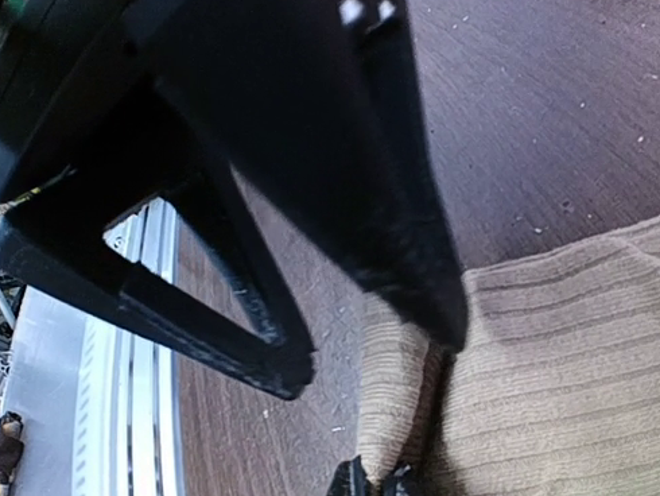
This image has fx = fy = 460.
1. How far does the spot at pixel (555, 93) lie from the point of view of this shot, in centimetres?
roughly 11.7 centimetres
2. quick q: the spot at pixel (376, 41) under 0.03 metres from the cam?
no
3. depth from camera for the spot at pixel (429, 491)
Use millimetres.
roughly 91 millimetres
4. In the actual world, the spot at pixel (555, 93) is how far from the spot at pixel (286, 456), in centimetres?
roughly 13.6 centimetres
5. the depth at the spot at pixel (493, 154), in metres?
roughly 0.125 metres
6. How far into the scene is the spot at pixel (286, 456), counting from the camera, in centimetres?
roughly 13.1 centimetres
